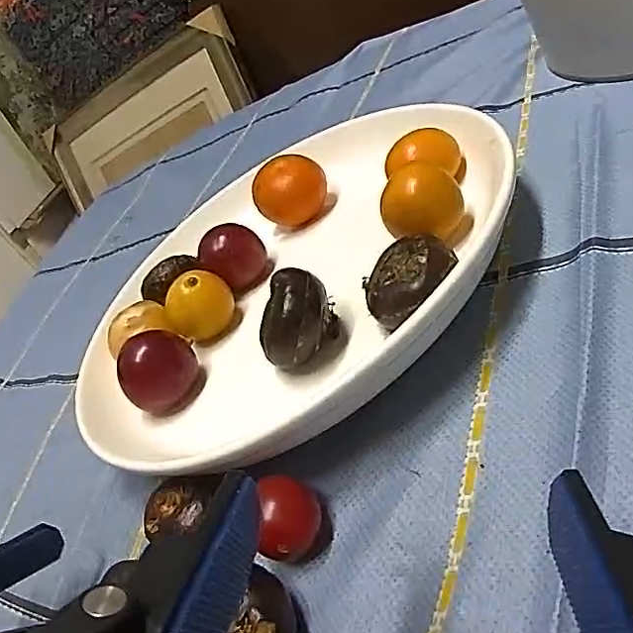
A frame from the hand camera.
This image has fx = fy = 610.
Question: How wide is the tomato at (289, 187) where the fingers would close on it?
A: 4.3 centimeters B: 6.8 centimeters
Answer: A

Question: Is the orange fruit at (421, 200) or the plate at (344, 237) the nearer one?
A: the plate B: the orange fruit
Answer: B

